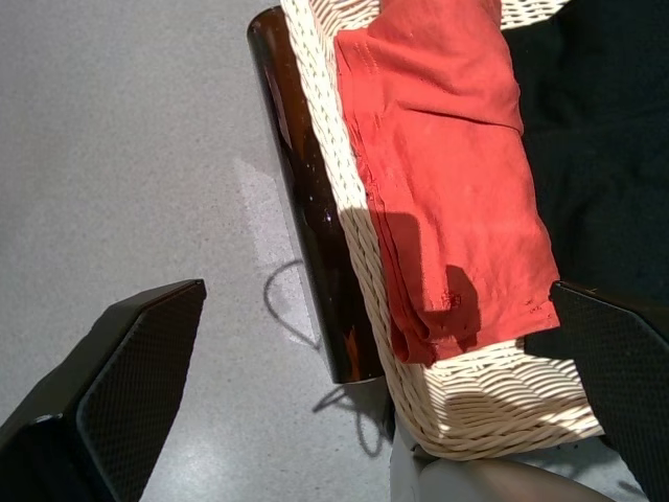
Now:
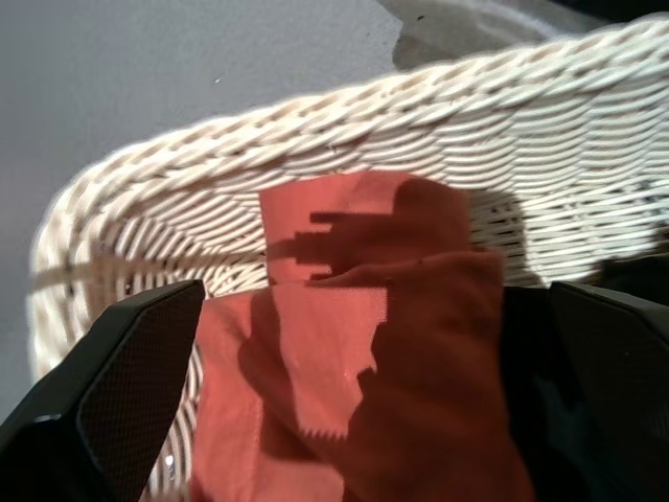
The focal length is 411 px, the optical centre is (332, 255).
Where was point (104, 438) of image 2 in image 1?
on the gripper
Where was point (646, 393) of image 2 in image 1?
on the gripper
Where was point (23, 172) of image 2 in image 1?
[38, 67]
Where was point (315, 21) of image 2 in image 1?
out of view
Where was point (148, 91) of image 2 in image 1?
out of view
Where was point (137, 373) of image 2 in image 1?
on the gripper
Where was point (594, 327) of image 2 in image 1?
on the gripper
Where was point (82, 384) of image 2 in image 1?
on the gripper
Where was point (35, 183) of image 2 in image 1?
[52, 78]
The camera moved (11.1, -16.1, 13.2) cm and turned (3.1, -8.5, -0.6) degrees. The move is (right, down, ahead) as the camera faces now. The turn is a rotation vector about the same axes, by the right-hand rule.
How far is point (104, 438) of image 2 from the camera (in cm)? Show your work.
Same point in image 1: it moves with the camera, so can't triangulate
Depth by eye: about 6.5 cm
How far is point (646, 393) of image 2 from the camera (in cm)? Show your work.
Same point in image 1: it moves with the camera, so can't triangulate
Depth by eye: about 7.7 cm
